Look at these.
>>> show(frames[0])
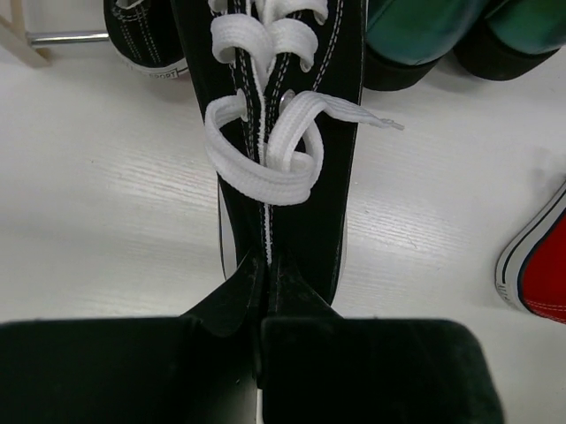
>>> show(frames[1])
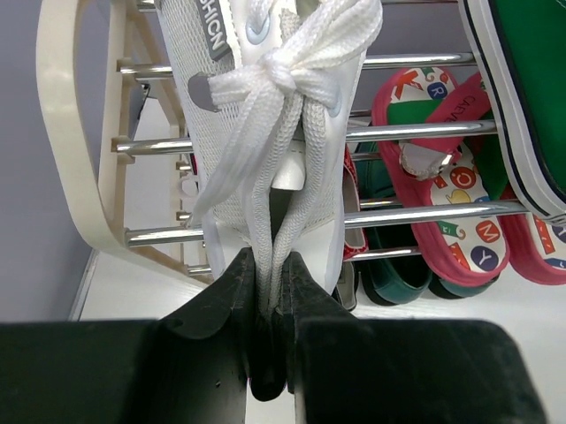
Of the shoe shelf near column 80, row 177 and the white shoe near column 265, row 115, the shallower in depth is the white shoe.
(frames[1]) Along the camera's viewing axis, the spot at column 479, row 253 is 33 cm out.
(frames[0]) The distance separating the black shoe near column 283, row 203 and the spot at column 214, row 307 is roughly 5 cm.
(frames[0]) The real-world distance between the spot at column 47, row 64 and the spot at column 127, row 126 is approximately 8 cm.
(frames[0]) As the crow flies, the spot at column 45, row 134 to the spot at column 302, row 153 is 25 cm.
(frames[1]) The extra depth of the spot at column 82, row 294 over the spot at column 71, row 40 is 37 cm.
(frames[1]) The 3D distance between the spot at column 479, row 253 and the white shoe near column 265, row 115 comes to 31 cm.
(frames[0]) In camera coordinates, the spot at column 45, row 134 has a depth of 27 cm.
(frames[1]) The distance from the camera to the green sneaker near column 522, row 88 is 20 cm.
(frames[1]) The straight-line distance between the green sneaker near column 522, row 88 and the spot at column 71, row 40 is 24 cm.
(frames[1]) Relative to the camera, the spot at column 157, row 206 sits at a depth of 56 cm.
